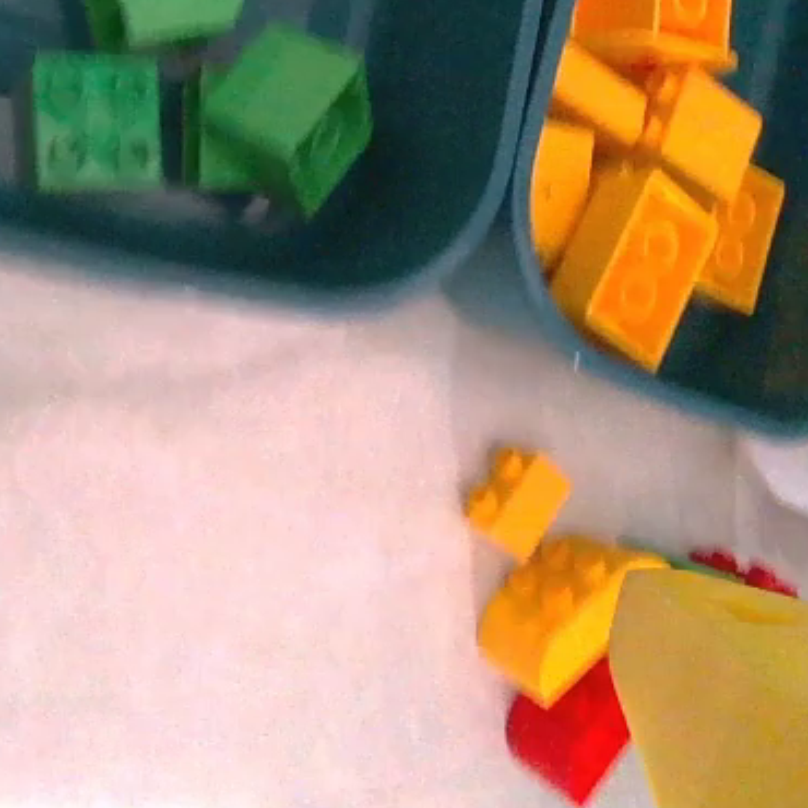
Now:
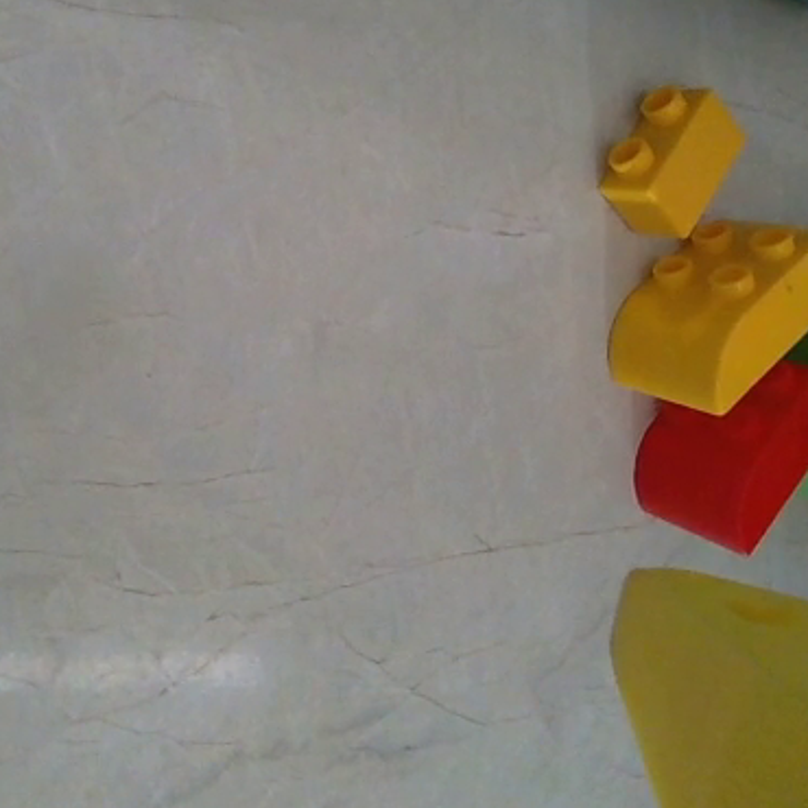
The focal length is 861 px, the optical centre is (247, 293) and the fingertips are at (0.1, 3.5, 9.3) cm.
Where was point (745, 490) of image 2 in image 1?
[575, 760]
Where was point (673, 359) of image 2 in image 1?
[516, 655]
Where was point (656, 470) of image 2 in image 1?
[520, 734]
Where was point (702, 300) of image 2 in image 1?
[536, 609]
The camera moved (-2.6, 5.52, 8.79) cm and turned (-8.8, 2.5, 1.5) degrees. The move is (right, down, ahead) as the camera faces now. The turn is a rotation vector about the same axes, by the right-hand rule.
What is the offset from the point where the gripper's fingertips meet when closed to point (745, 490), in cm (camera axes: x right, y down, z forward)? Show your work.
Match in image 1: (575, 760)
Lens distortion: small
Without the rotation = (575, 760) rotated by (8.8, -2.5, -1.5) degrees = (522, 588)
Parallax in x = 522 − 745 = -223 px
Pixels from centre = 522 − 247 = 275 px
Depth = (focal length × move right − pixels from centre × move ahead) / parallax = (861 × (-2.6) − 275 × 8.79) / (-223) = (-2238.6 − 2417.25) / (-223) = -4655.85 / (-223) = 20.9 cm
Right of the camera ≈ 12.3 cm
Down from the camera ≈ 4.8 cm
From the fingertips = (right, down, depth) − fingertips = (12.3, 4.8, 20.9) − (0.1, 3.5, 9.3) = (12.2, 1.3, 11.6) cm
Between the fingers? no
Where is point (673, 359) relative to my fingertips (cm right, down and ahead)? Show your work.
Match in image 1: (516, 655)
Lens distortion: small
Without the rotation = (516, 655) rotated by (8.8, -2.5, -1.5) degrees = (470, 498)
Parallax in x = 470 − 673 = -203 px
Pixels from centre = 470 − 247 = 223 px
Depth = (focal length × move right − pixels from centre × move ahead) / parallax = (861 × (-2.6) − 223 × 8.79) / (-203) = (-2238.6 − 1960.17) / (-203) = -4198.77 / (-203) = 20.7 cm
Right of the camera = (x − centre x) × depth / focal length = (673 − 247) × 20.7 / 861 = 10.2 cm
Down from the camera = (y − centre y) × depth / focal length = (359 − 293) × 20.7 / 861 = 1.6 cm
From the fingertips = (right, down, depth) − fingertips = (10.2, 1.6, 20.7) − (0.1, 3.5, 9.3) = (10.1, -1.9, 11.4) cm
Between the fingers? no
